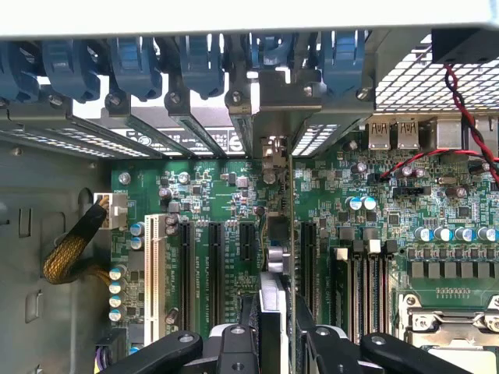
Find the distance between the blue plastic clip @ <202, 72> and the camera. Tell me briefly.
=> Maybe 8.9 cm.
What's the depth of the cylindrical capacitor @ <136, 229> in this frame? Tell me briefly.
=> Looks like 20.6 cm.
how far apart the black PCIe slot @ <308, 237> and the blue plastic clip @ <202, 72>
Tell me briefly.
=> About 14.1 cm apart.
